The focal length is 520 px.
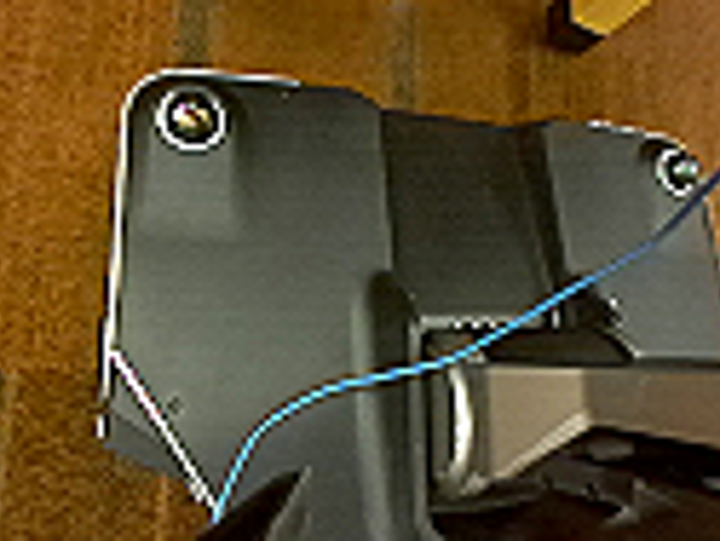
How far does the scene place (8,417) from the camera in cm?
62.7

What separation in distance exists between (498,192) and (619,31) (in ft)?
2.340

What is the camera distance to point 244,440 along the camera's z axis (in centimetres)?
39.1

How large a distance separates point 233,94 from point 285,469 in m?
0.310

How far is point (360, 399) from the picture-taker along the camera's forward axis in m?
0.412

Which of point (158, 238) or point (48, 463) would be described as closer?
point (158, 238)

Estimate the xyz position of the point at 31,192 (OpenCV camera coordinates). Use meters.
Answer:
(-0.406, -0.096, 0.663)

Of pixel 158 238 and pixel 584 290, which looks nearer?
pixel 158 238

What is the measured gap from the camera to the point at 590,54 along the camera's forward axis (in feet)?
3.237

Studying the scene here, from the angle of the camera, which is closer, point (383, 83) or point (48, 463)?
point (48, 463)

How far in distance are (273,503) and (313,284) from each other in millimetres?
323

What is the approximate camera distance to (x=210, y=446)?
382 millimetres

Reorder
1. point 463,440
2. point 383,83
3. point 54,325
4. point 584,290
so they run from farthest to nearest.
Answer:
point 383,83
point 54,325
point 584,290
point 463,440

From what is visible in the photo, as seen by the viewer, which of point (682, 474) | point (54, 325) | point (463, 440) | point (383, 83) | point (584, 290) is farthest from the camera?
point (383, 83)

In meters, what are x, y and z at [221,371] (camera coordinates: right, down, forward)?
(-0.105, 0.077, 0.402)

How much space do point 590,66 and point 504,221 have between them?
625mm

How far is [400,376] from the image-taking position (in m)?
0.411

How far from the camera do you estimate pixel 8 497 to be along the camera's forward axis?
24.29 inches

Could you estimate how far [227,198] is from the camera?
1.445 feet

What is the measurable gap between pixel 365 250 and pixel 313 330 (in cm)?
8.6

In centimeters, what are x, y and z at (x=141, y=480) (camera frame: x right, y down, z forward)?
(-26.9, 26.0, 65.5)

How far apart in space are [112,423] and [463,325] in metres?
0.303

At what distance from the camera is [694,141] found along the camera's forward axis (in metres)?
1.043
